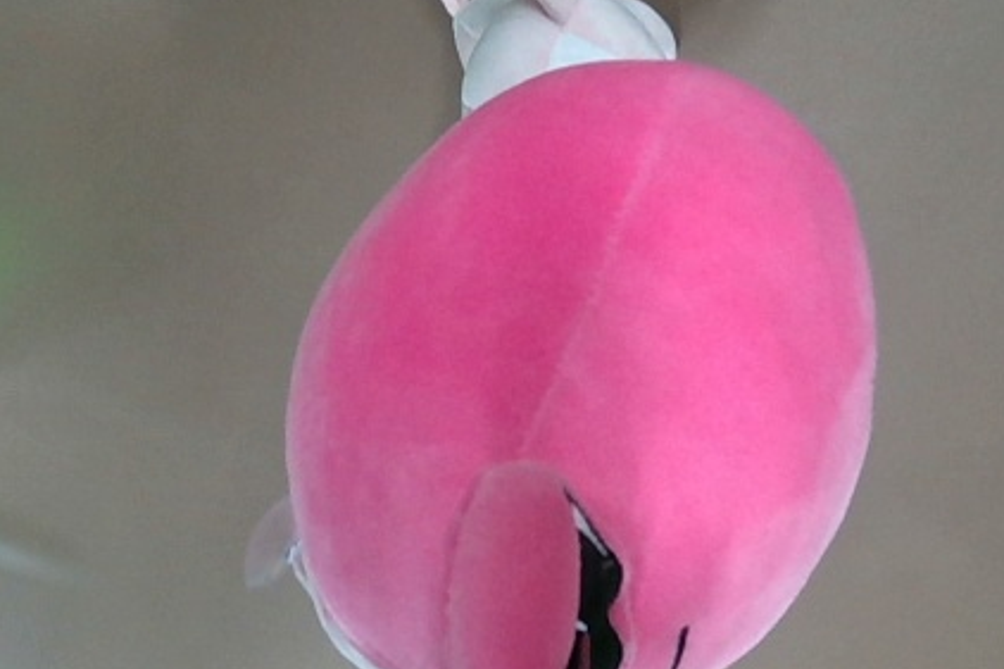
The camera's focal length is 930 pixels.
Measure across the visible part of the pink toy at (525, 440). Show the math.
Physical size ≈ 12.2 cm
Opposite edges: (328, 279), (762, 635)
Size in pixels = √((762 - 328)² + (635 - 279)²) = 561 px
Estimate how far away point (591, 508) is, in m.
0.160
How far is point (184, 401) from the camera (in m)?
0.724
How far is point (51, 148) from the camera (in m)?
0.621
